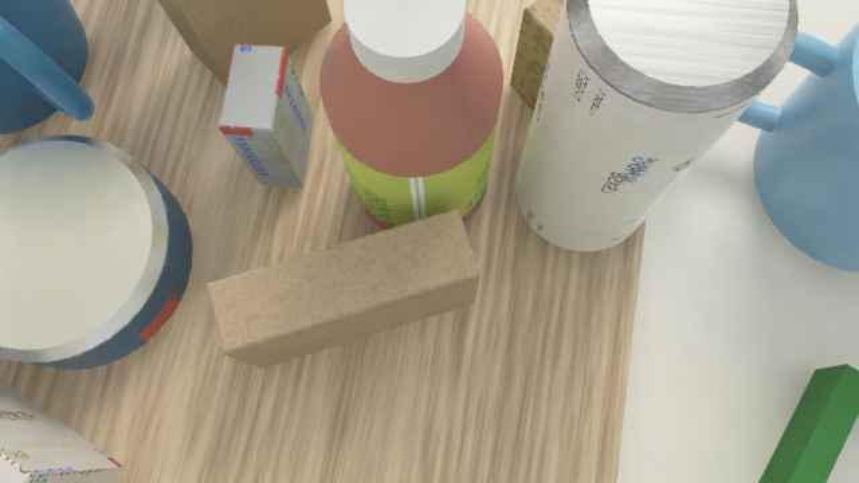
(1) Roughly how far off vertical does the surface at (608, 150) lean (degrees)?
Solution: 0
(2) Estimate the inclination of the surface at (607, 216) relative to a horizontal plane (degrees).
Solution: 90
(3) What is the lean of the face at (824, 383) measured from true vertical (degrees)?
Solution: 0
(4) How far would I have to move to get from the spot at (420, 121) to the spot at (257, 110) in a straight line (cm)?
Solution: 7
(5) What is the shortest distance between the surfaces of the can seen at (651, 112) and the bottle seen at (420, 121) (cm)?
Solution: 1
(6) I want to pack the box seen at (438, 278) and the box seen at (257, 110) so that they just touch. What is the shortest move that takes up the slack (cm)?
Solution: 4
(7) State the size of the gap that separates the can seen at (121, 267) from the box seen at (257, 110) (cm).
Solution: 3
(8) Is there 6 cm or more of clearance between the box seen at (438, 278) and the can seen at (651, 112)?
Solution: No.
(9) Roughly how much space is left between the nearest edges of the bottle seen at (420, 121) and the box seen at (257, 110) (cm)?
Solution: 2
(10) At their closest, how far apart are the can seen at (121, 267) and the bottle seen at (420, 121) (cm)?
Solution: 7
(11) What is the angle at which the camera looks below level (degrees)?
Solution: 75
